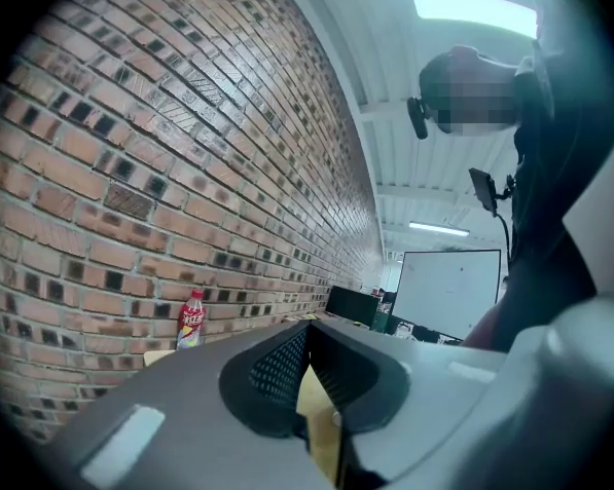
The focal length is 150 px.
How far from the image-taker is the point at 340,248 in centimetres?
123.7

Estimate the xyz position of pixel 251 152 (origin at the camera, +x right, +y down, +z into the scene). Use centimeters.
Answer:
(-17.6, -29.1, 43.6)

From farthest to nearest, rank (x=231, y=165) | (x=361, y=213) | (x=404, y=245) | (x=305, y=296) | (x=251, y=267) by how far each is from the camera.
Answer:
(x=404, y=245) → (x=361, y=213) → (x=305, y=296) → (x=251, y=267) → (x=231, y=165)

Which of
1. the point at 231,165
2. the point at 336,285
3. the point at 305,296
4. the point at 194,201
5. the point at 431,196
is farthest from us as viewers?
the point at 431,196

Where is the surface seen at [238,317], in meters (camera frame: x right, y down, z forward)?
(-0.248, 0.261, 0.502)

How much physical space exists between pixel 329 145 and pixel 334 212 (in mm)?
421

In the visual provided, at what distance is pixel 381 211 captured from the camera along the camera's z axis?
10.500 ft

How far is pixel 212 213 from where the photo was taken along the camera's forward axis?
1.250 feet

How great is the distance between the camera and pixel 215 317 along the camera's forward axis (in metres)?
0.427

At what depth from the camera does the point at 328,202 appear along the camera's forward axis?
924 mm

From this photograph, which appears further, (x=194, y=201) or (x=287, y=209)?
(x=287, y=209)

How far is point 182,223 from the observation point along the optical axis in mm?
321

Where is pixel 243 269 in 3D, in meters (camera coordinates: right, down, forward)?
(-0.214, 0.082, 0.499)

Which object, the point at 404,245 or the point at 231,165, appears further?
the point at 404,245

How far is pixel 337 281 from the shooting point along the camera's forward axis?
1.327m

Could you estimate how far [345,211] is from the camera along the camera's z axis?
1.187 metres

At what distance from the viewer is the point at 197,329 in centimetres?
32.4

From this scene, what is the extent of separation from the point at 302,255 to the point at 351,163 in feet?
2.880

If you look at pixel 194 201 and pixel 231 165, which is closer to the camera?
pixel 194 201

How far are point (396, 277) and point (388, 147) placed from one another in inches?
136.99

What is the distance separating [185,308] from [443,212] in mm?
3727

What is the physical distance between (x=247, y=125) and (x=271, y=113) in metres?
0.126

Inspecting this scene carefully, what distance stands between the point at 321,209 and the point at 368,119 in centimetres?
118.7
